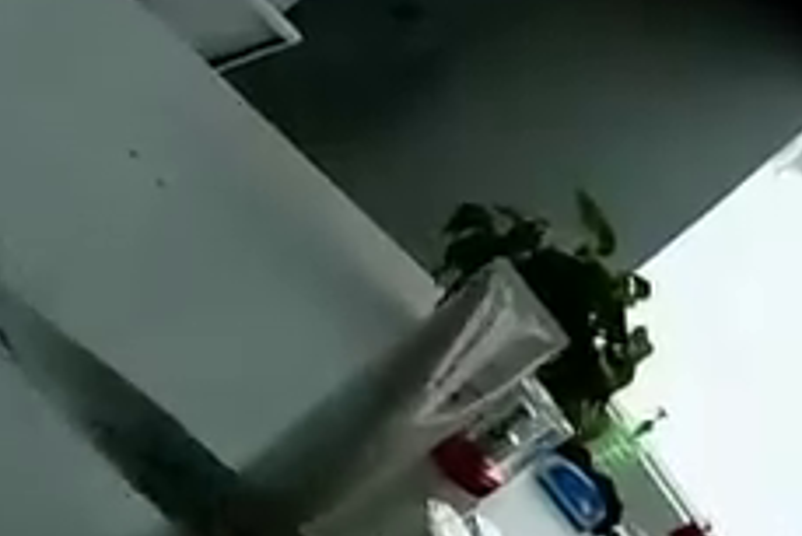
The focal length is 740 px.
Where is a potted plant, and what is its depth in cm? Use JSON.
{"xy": [583, 289], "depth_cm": 99.6}
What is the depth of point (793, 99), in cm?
250.5
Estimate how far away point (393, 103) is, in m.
3.280
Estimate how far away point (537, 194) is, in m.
2.823
